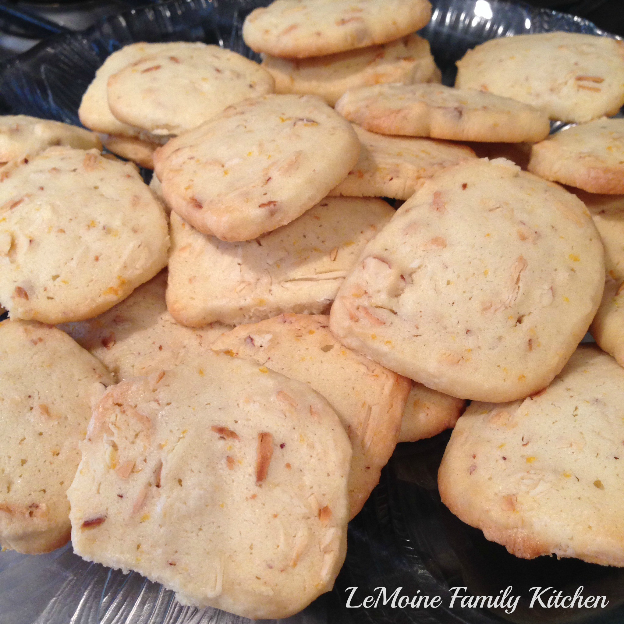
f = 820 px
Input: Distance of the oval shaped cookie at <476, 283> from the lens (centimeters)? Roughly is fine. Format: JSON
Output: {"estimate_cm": 18}
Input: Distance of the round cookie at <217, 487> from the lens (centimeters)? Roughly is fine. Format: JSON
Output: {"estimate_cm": 17}
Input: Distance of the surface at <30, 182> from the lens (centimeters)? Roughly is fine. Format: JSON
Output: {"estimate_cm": 21}
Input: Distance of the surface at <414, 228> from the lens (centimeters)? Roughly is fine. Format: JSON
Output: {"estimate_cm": 19}
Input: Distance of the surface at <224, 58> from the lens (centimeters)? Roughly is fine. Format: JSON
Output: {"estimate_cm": 26}
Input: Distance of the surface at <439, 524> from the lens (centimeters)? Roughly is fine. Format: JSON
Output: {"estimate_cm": 19}
